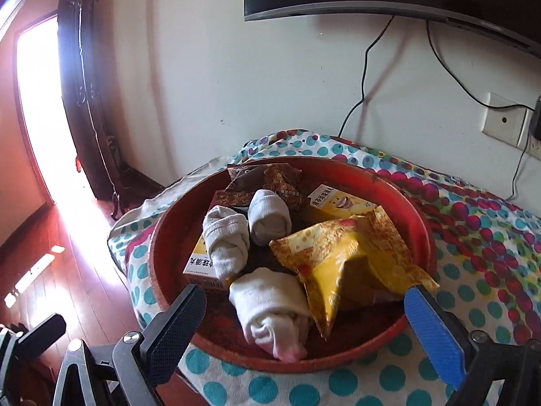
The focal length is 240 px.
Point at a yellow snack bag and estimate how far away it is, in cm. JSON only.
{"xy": [356, 261], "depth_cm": 17.3}
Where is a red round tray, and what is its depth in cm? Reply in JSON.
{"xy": [360, 332], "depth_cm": 19.3}
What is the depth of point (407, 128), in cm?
43.5
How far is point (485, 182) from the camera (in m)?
0.39
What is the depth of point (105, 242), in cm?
107.5
